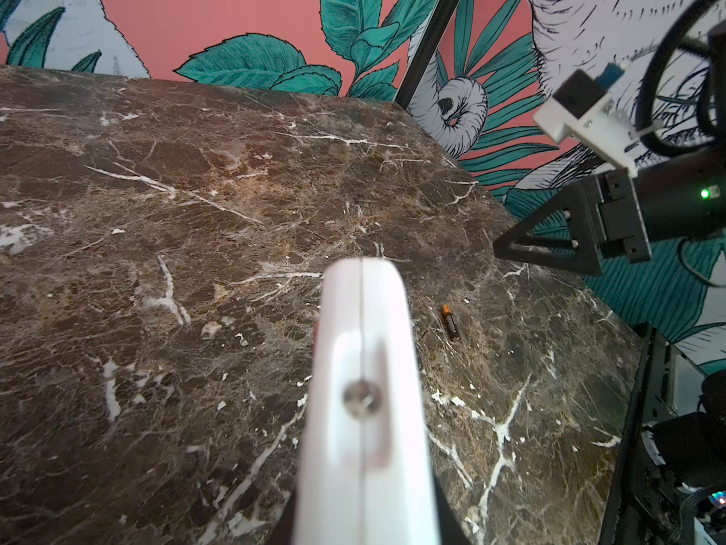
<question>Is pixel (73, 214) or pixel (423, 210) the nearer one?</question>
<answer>pixel (73, 214)</answer>
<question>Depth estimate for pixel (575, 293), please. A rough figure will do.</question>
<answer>approximately 55 cm</answer>
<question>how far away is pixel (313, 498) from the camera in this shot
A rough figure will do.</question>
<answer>approximately 6 cm</answer>
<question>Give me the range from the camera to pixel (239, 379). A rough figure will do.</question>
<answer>approximately 24 cm</answer>
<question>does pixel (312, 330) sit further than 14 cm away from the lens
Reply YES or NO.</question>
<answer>YES</answer>
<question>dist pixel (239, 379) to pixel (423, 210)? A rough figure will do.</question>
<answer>approximately 37 cm</answer>
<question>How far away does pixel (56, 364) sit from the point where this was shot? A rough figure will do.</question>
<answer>approximately 20 cm</answer>
